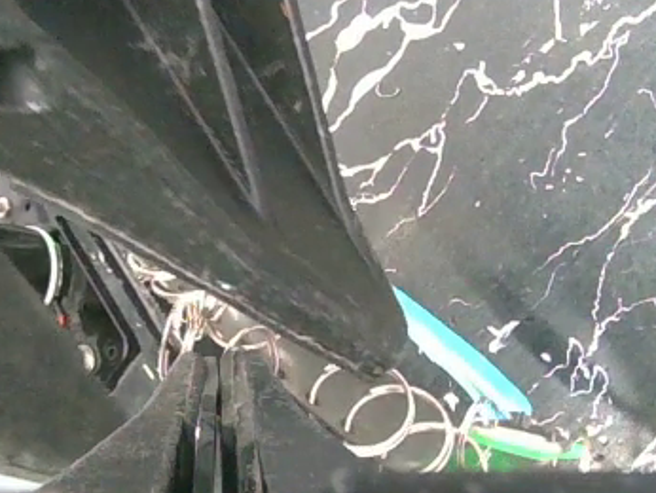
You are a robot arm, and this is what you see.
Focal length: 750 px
Say the depth of the point at (213, 266). Measure in cm.
About 9.8 cm from the camera.
how far away is the point at (482, 230) from the camera in this shot
Measure in cm.
Estimated at 31.5 cm.
Measure the straight-line distance from the point at (562, 366) to the point at (213, 266). Measure in cm.
Approximately 22.2 cm.
